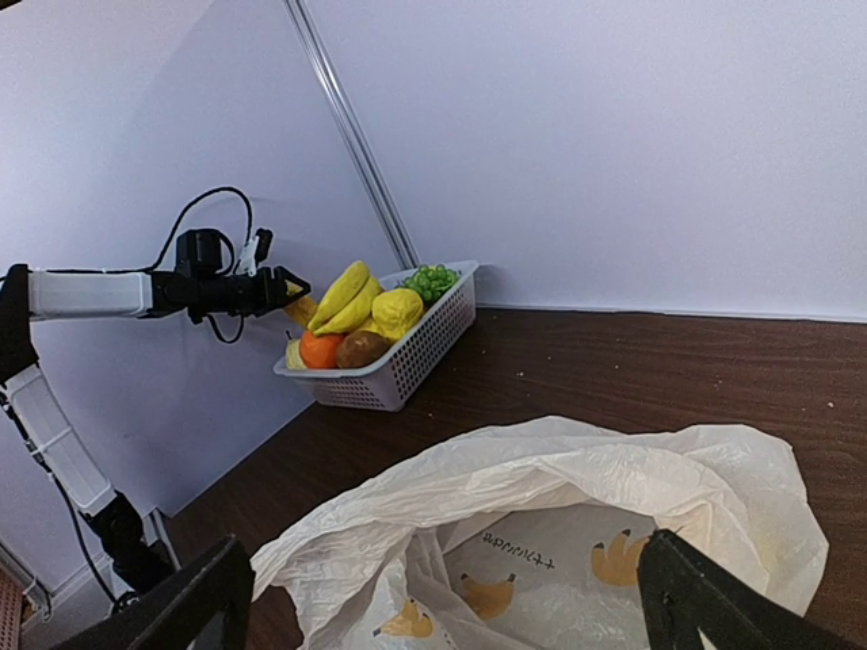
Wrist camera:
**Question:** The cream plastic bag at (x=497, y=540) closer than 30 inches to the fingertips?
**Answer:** Yes

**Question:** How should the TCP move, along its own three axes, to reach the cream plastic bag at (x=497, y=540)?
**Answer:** Right 2.1 inches / down 10.5 inches / forward 8.8 inches

